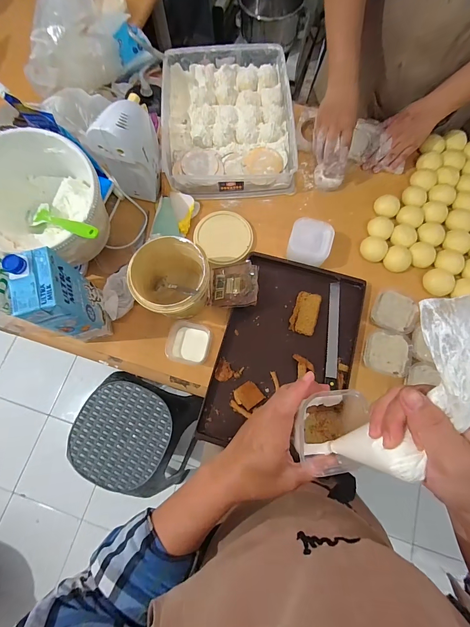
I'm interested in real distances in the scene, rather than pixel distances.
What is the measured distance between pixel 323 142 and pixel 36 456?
1.487 m

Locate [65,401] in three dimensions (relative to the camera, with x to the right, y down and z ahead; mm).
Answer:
(-727, 378, 1280)

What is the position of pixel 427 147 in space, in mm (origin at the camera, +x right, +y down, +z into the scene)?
(432, -372, 670)

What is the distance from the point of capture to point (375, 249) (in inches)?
24.25

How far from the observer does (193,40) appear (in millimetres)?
1661

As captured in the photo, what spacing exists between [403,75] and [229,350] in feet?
2.230

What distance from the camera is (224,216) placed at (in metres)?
0.644

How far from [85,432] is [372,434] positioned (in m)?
0.797

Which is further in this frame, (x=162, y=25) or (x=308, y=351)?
(x=162, y=25)

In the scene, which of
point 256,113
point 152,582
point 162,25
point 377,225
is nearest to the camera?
point 152,582

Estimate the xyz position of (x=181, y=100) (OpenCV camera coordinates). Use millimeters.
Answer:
(-130, -521, 729)

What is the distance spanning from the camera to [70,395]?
127.9 centimetres

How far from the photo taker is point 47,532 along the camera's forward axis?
111.9cm

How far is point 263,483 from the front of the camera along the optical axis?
0.916ft

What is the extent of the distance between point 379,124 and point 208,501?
0.835 m

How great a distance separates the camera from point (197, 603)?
205 mm

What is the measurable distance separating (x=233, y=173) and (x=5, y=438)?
5.080 ft

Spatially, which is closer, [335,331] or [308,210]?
[335,331]

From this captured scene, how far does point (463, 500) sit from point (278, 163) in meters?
0.645

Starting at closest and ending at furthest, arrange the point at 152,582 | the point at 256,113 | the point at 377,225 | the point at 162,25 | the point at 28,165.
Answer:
1. the point at 152,582
2. the point at 28,165
3. the point at 377,225
4. the point at 256,113
5. the point at 162,25

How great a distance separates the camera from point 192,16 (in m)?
1.609

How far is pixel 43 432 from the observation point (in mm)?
1243

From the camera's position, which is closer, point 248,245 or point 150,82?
point 248,245
